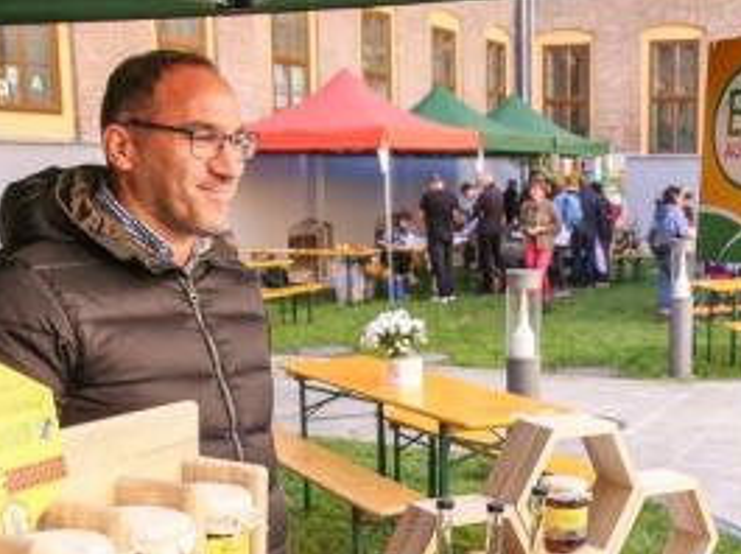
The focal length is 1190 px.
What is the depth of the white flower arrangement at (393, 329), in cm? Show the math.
Edge pixels: (360, 334), (428, 334)
Actual size ≈ 36.0 cm
Size in pixels = 428 − 360 = 68 px
Distance from the camera = focal length × actual size ÷ size in pixels = 1190 × 36.0 ÷ 68 = 630.0 cm
